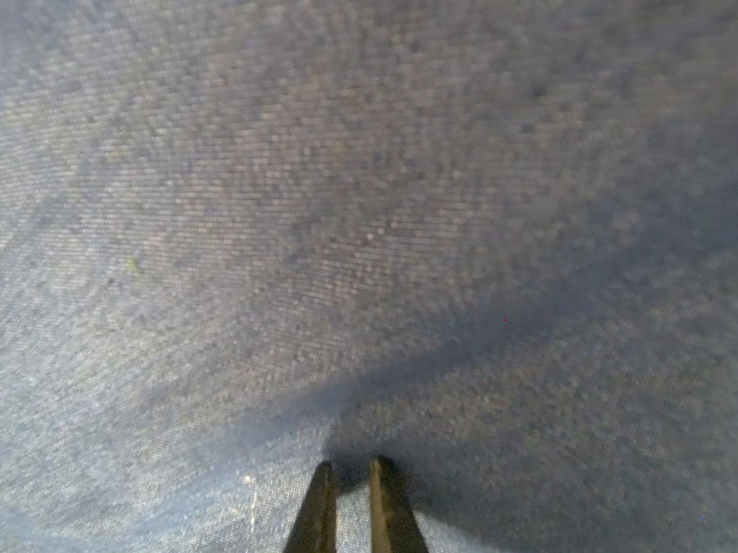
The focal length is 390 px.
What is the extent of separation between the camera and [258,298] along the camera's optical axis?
0.087m

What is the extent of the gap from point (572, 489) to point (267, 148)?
88mm

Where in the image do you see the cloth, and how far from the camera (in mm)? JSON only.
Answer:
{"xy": [362, 223], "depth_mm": 75}

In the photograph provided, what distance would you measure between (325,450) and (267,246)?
0.050 m

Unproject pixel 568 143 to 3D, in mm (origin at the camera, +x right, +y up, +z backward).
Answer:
(31, 20, -62)

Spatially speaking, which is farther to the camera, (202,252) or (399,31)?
(202,252)

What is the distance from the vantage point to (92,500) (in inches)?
5.16

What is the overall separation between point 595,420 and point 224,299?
79 mm

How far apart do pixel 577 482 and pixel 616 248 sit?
0.046 meters

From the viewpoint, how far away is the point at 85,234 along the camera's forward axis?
0.090 meters

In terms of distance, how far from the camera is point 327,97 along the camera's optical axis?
6.7 cm

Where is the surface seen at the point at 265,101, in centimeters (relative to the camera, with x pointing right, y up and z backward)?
(-1.9, 3.0, -7.0)

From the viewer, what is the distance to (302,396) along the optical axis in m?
0.094

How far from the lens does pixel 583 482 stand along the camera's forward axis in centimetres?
8.1

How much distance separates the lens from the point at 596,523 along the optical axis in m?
0.083

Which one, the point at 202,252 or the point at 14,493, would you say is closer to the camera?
the point at 202,252

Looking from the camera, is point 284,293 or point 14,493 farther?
point 14,493

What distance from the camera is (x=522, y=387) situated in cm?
7.8
